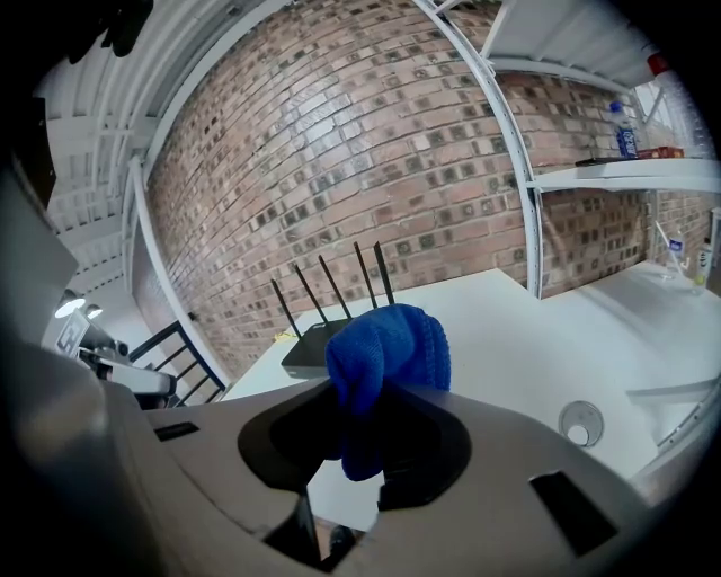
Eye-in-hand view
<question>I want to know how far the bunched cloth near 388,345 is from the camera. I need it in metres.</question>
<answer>Approx. 0.094 m</answer>
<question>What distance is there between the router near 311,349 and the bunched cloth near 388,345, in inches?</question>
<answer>Approx. 13.5 in</answer>
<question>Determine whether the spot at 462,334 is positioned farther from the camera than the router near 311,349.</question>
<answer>No</answer>
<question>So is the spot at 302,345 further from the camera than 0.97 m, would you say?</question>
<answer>No</answer>
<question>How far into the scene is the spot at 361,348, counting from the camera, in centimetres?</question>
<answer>Approx. 8.5 cm</answer>
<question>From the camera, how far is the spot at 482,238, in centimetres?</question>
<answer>Approx. 48.4 cm</answer>
